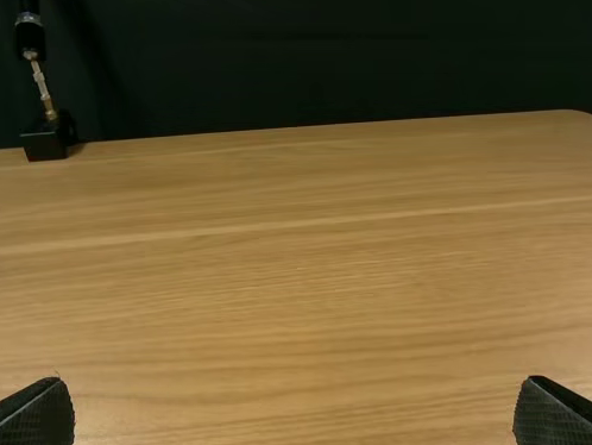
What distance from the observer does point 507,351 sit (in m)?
0.288

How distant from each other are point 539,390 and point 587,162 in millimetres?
505

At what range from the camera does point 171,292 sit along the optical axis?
34.4cm

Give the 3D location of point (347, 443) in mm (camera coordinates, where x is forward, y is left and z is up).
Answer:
(239, -27, -116)

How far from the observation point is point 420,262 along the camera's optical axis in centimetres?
36.5

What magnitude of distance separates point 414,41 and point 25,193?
0.525m

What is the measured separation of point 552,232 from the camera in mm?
395

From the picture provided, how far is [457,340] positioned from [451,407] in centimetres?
5.2

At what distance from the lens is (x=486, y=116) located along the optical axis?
0.622 m

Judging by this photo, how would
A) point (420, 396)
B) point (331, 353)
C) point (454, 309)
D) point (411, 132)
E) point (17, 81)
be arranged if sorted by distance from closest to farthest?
point (420, 396) < point (331, 353) < point (454, 309) < point (411, 132) < point (17, 81)

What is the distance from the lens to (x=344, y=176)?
489 mm

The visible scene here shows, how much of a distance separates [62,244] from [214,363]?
0.668ft

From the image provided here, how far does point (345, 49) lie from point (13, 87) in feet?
1.516

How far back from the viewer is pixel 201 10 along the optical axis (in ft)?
2.017

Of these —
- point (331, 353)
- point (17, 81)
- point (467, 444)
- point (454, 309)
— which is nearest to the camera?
point (467, 444)

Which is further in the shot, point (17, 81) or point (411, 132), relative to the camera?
point (17, 81)

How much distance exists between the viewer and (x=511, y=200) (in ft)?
1.446

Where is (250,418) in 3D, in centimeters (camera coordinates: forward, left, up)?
(25.3, 2.6, -10.9)

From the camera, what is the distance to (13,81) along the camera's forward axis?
626mm

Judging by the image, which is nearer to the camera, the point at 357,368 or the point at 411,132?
the point at 357,368

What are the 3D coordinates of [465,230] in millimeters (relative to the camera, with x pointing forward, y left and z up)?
(400, -146, -7)

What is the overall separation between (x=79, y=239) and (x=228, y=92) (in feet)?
1.145
